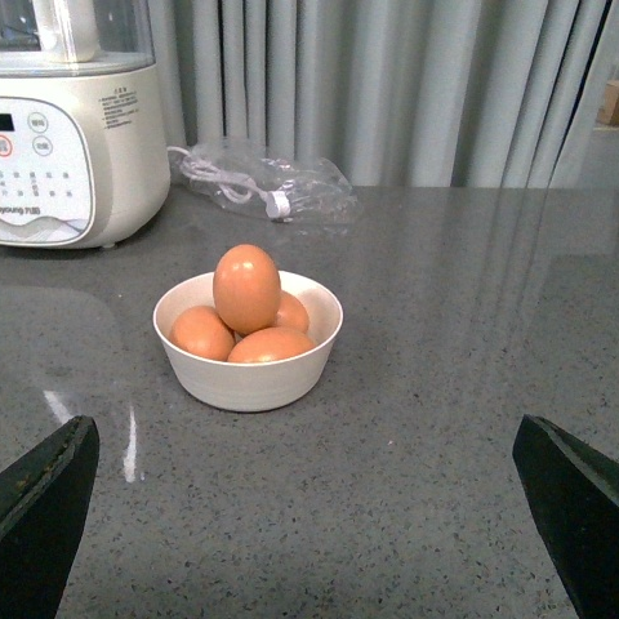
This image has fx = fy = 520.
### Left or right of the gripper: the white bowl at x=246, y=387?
left

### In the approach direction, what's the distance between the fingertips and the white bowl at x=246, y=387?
15.4 cm

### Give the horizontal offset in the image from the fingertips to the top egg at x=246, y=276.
1.4 cm left

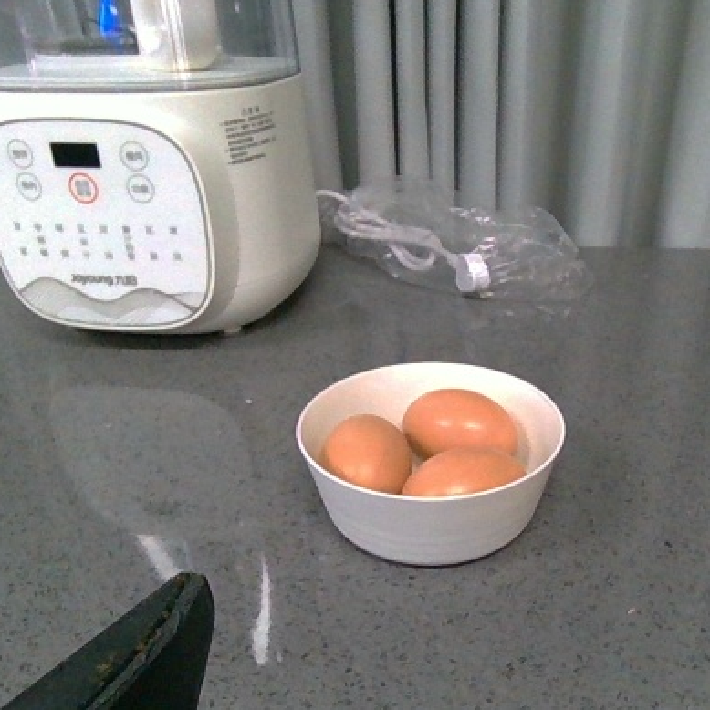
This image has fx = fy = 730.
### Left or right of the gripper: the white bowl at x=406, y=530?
left

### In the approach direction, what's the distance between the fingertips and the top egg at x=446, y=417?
22.6 cm

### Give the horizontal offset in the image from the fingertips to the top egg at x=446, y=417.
0.4 cm left

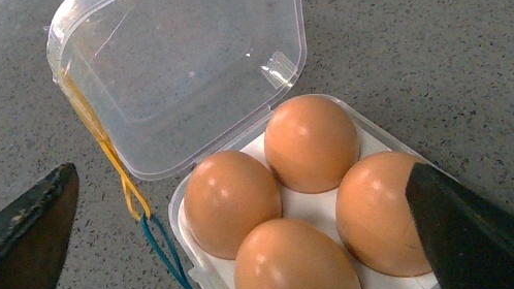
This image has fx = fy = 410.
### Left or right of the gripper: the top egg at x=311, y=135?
right

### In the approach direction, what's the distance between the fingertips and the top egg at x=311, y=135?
6.4 cm

